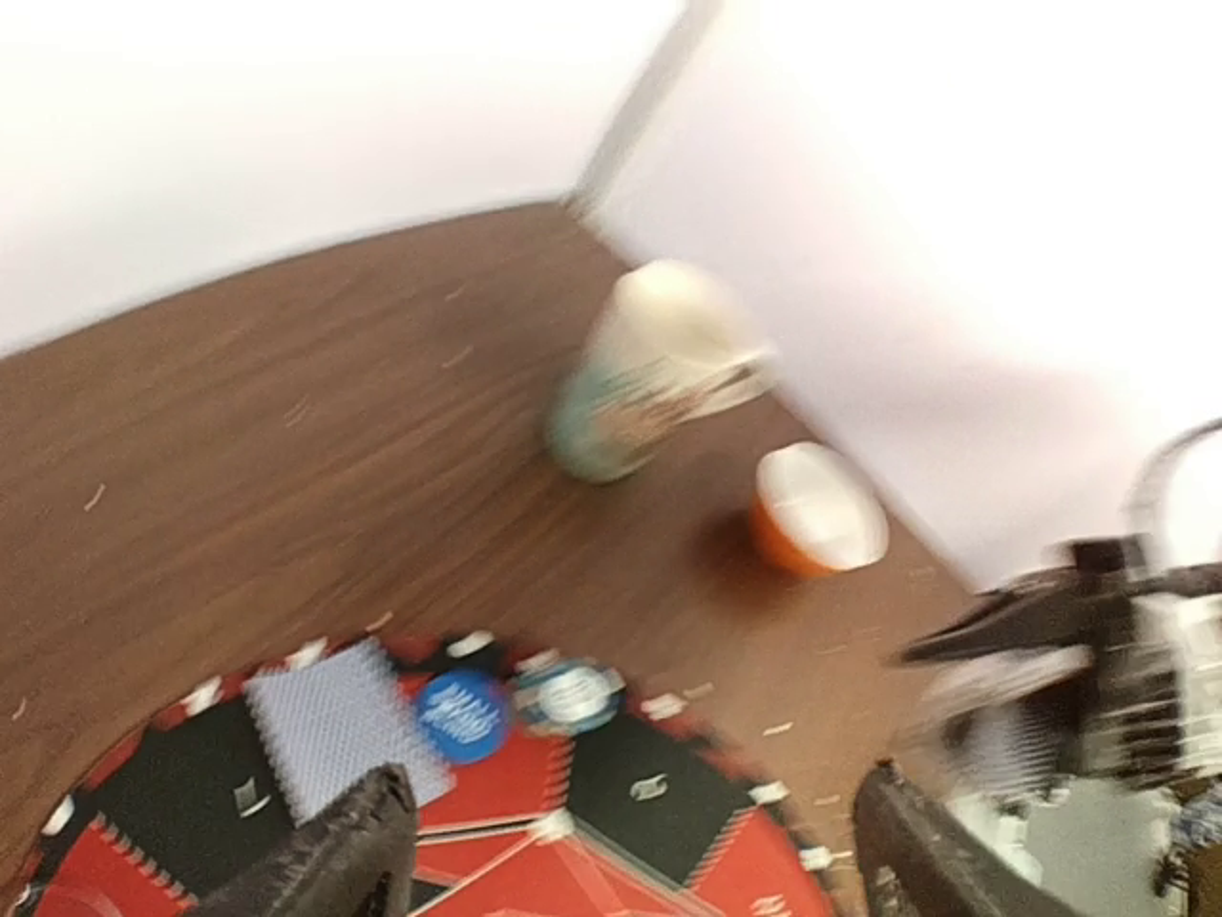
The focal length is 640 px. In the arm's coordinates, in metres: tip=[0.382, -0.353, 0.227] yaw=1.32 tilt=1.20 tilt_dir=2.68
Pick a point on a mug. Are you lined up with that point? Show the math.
Mug: pixel (673, 354)
Spot straight below the gripper: (399, 873)
Error right in the image ≈ 0.083 m
Error up in the image ≈ 0.282 m
Image right, in the arm's axes = (cos(yaw), sin(yaw)) = (cos(1.32), sin(1.32)) = (0.248, 0.969)
Image up, in the arm's axes = (-sin(yaw), cos(yaw)) = (-0.969, 0.248)
Move = error right × image right + error up × image up = 0.083 × (0.248, 0.969) + 0.282 × (-0.969, 0.248) = (-0.253, 0.150) m
Goal = tip + move = (0.382, -0.353) + (-0.253, 0.150) = (0.129, -0.203) m
Length of the move = √((-0.253)² + 0.150²) = 0.294 m
Lined up (within 0.02 m)? 0.294 ≥ 0.02, so no
